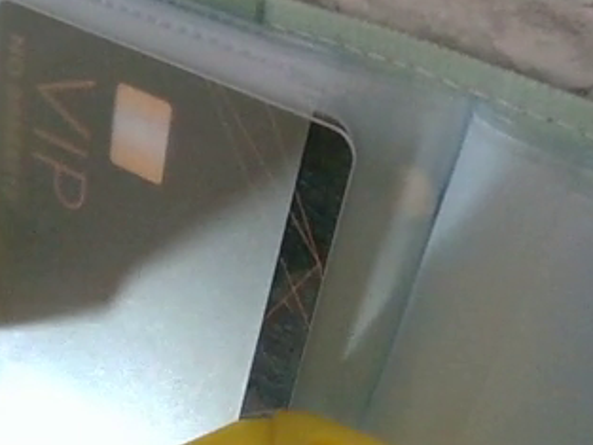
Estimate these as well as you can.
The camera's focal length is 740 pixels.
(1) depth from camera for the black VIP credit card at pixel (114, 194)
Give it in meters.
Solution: Approximately 0.107 meters.
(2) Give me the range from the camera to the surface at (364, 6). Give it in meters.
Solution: Estimated at 0.082 meters.
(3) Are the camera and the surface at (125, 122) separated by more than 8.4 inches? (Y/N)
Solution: N
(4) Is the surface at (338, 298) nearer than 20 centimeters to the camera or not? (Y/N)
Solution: Y
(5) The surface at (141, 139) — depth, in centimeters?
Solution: Approximately 10.1 centimeters.
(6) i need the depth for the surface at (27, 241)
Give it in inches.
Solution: That's 4.7 inches.
